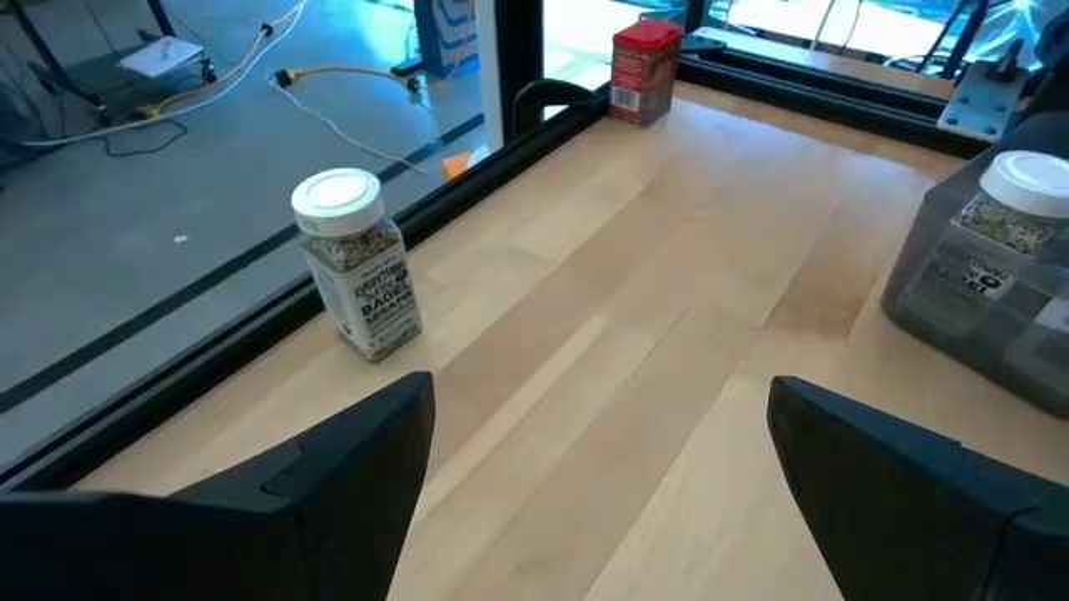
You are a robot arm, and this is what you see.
Give me the width of the white lid, please. Use mm.
Answer: 42
How far does the white lid lie from the point of view of this shot? Use mm.
Answer: 269
